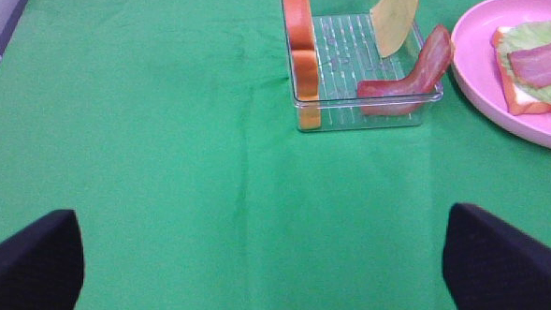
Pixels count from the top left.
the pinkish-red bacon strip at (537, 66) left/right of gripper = right
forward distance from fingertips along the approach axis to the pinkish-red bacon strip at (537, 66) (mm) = 328
